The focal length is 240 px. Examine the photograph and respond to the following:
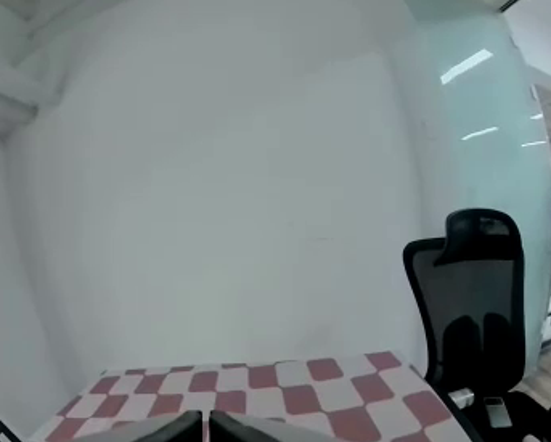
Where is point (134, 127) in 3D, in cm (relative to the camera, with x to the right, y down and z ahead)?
(-63.2, -48.0, 104.3)

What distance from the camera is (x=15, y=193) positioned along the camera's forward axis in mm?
983

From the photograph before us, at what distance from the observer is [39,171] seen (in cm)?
99.8

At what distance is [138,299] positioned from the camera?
1032mm

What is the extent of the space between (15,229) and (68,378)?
107.7 cm

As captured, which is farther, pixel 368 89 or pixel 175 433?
pixel 368 89

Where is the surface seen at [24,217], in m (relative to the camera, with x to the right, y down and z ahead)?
(-1.439, -0.127, 0.986)

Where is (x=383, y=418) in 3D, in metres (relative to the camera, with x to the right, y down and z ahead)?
(0.202, 0.304, 0.320)

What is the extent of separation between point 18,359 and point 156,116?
1.525m

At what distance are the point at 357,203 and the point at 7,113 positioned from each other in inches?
73.16

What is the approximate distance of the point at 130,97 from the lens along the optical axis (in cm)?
104.5

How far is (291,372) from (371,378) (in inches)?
6.77

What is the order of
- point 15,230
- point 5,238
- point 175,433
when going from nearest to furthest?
point 175,433 < point 5,238 < point 15,230

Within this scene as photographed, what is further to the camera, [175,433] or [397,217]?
[397,217]

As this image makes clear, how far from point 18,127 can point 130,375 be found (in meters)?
1.649

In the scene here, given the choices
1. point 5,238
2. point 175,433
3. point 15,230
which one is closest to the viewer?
point 175,433

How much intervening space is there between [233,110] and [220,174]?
0.293 meters

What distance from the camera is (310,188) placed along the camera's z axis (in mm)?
1101

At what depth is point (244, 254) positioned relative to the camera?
107.5 centimetres

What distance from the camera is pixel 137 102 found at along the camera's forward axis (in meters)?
1.047

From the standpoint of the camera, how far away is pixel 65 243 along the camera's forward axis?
100.5cm

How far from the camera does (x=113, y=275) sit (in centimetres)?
102.3

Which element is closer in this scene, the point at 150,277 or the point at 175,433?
the point at 175,433
